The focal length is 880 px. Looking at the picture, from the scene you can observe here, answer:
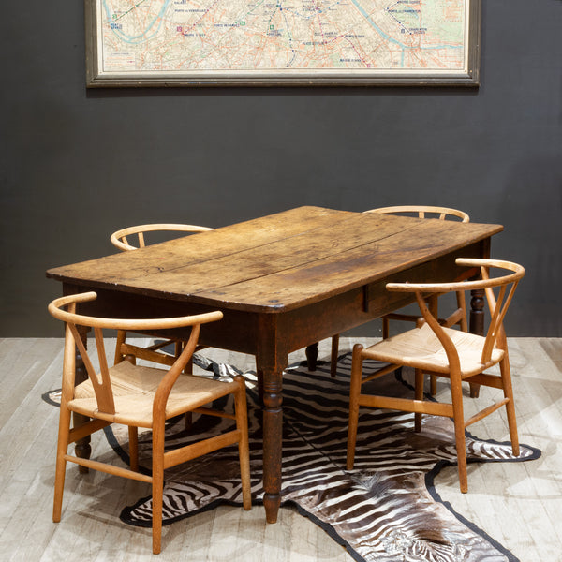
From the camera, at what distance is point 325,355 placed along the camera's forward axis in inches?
176

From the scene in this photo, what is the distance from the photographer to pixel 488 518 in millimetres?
2809

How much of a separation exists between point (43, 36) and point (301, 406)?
2335mm

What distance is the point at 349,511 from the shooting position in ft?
9.36

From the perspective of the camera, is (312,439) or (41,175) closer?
(312,439)

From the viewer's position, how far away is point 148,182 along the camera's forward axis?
4.66 m

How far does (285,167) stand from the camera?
4648mm

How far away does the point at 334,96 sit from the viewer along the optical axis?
14.9 ft

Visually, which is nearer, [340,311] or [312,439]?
[340,311]

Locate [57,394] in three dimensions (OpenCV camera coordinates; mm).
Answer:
(-1002, 510, 3930)

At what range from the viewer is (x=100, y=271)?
9.78ft

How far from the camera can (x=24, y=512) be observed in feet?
9.41

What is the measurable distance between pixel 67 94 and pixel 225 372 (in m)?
1.69

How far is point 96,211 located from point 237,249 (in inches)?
62.8

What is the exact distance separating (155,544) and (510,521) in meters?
1.12

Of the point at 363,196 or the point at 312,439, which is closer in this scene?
the point at 312,439

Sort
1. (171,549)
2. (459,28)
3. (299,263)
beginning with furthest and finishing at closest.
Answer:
1. (459,28)
2. (299,263)
3. (171,549)

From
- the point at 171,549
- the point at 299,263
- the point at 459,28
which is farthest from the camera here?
the point at 459,28

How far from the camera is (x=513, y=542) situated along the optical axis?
2.66 meters

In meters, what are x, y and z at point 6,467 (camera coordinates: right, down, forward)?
(-1.00, 0.68, 3.20)

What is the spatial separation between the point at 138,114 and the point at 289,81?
32.1 inches

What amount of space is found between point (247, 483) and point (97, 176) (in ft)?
7.70

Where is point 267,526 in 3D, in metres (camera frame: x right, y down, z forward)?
(-0.04, 0.78, 2.77)
